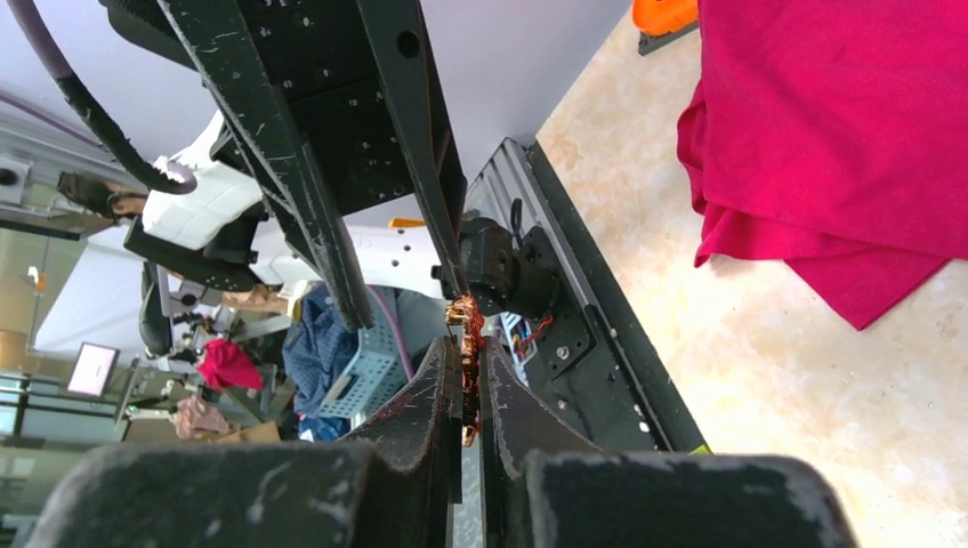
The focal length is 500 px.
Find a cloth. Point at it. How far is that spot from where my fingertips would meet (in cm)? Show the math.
Where the fingertips would meet: pixel (471, 345), depth ≈ 14.9 cm
Cloth: pixel (226, 368), depth ≈ 272.1 cm
Ahead = object depth - fingertip depth = 272.1 - 14.9 = 257.2 cm
Right of the fingertips ≈ -142.6 cm
Down from the fingertips ≈ 48.3 cm
Straight-line distance = √(ahead² + right² + down²) = √(257.2² + (-142.6)² + 48.3²) = 298.0 cm
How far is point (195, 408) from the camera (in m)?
2.800
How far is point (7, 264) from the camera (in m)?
2.983
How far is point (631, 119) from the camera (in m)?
0.555
